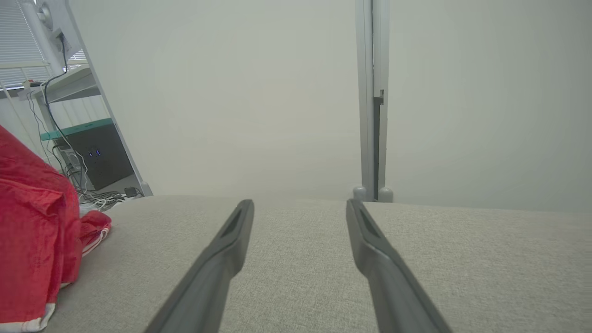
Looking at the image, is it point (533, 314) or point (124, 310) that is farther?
point (124, 310)

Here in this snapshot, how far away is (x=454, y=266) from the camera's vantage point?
0.697 feet

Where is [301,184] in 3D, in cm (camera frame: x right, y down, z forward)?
(1.7, -0.4, 73.9)

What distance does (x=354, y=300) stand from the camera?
19.2 cm

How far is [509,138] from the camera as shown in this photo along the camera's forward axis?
1.591ft

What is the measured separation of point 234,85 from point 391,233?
608 mm

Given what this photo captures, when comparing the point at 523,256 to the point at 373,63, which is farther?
the point at 373,63

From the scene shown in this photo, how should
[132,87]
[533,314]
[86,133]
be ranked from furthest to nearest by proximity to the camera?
[86,133] → [132,87] → [533,314]

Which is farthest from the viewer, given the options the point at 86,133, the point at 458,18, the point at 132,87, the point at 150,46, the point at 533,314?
the point at 86,133

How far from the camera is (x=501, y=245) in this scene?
23.0 cm

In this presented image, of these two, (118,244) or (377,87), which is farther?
(377,87)

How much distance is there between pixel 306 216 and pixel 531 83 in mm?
527

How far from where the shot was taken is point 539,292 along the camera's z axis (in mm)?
174

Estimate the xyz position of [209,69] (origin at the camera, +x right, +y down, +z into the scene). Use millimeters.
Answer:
(-259, -347, 675)

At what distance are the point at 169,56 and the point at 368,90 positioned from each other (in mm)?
618

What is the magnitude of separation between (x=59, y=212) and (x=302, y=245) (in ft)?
1.07

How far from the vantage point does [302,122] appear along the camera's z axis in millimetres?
649

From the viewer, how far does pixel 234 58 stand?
635mm

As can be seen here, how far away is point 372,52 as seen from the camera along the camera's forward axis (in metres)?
0.53

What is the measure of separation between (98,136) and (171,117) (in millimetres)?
1455

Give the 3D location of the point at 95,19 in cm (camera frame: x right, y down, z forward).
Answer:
(-67.6, -56.2, 72.9)

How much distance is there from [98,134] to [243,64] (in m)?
1.79

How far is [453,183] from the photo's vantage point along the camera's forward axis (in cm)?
57.0
